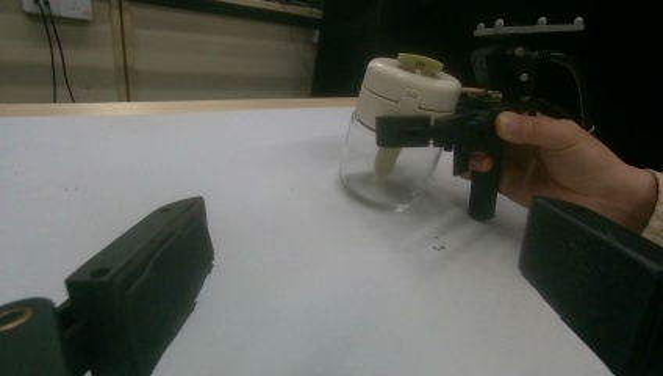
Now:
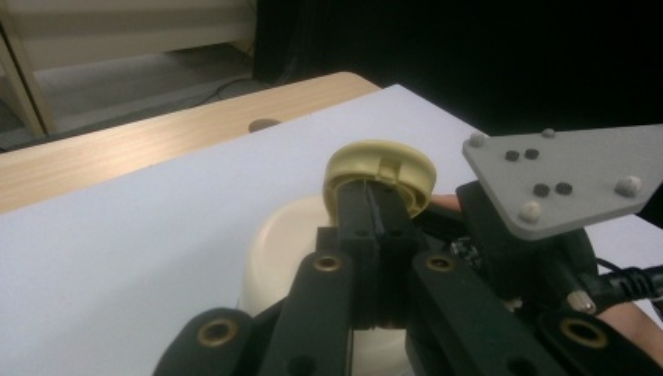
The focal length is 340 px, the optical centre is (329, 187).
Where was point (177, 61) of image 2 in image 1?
hidden
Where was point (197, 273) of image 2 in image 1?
[309, 149]
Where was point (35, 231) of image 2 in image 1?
[215, 120]
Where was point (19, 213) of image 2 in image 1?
[205, 114]
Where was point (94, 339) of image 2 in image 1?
[258, 158]
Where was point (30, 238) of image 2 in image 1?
[213, 122]
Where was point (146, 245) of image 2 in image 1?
[276, 135]
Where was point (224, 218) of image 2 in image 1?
[320, 134]
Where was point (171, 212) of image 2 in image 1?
[288, 127]
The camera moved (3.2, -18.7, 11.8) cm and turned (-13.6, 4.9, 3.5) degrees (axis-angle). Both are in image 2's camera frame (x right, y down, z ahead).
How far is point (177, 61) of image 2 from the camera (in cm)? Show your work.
In image 1: hidden, so can't triangulate
Depth by eye: about 175.0 cm
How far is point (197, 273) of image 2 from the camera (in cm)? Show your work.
In image 1: (309, 149)
Lens distortion: small
With the camera's turn undone = (309, 149) rotated by (13.6, -4.9, -3.5) degrees = (272, 65)
Disparity in y = 65 - 273 = -208 px
Pixels from centre = 65 - 187 = -122 px
Depth = (focal length * move down - pixels from centre * move ahead) / disparity = (340 * (-18.7) - (-122) * 11.8) / (-208) = (-6358 - (-1439.6)) / (-208) = -4918.4 / (-208) = 23.6 cm
